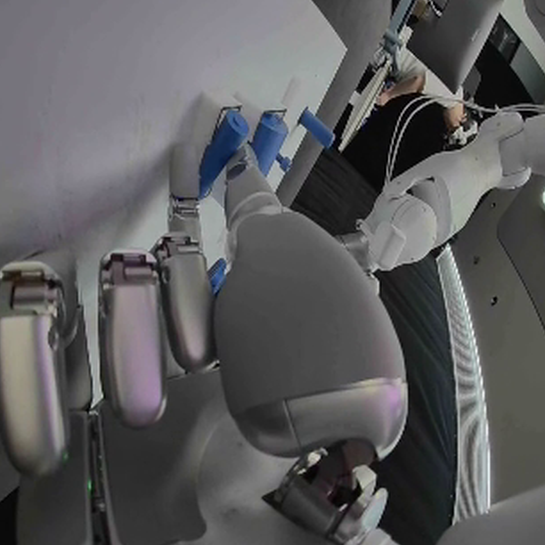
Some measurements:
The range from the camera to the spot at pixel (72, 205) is 7 cm.
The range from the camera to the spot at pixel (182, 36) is 7 cm.
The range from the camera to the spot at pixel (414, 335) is 166 cm.
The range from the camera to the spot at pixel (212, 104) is 10 cm.
